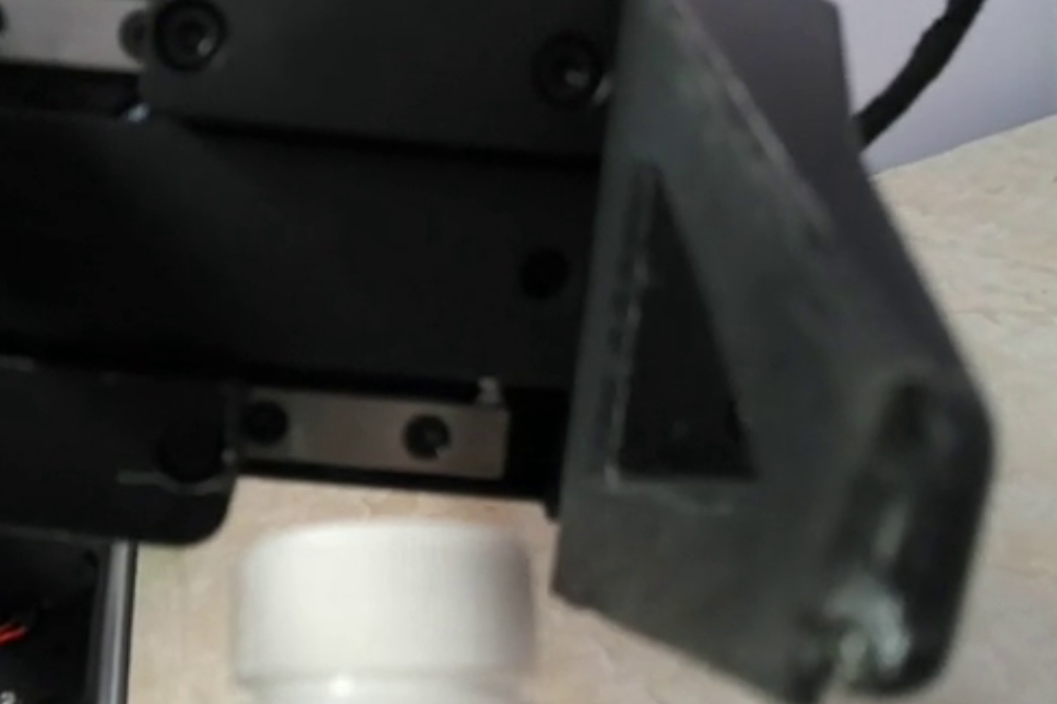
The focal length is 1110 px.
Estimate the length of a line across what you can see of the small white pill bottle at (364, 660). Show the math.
True span ~ 2.3 cm
Opposite edges: (234, 660), (532, 660)
Span in the image = 532 - 234 = 298 px
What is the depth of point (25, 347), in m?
0.119
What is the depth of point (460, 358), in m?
0.122
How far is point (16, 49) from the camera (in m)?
0.122
